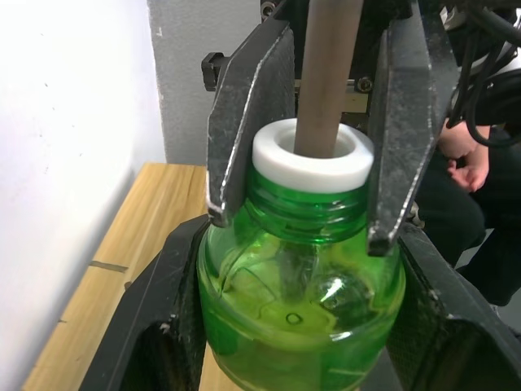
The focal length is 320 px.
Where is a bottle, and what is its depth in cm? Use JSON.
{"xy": [301, 307], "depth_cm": 6.1}
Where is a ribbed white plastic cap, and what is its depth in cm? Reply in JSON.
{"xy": [343, 173], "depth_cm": 5.4}
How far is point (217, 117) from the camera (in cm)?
6.2
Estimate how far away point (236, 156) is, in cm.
6.4
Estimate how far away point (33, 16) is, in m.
0.281
